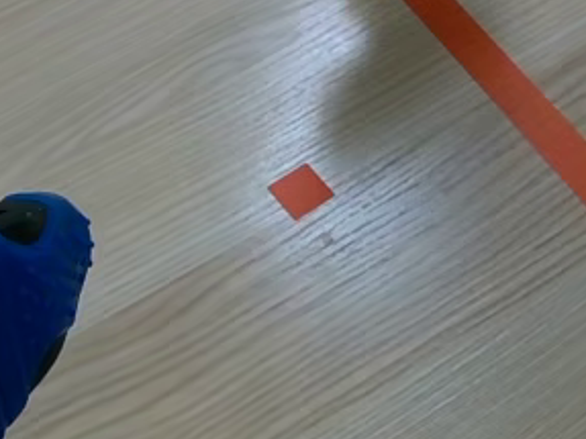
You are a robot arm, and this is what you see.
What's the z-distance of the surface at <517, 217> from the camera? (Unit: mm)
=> 324
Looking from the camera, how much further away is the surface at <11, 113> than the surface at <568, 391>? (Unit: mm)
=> 67
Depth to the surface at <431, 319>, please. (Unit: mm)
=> 311
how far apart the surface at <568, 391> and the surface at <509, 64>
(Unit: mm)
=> 143
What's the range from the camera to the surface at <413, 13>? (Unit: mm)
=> 367
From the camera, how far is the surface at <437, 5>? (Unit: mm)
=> 367
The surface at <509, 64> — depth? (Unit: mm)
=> 352
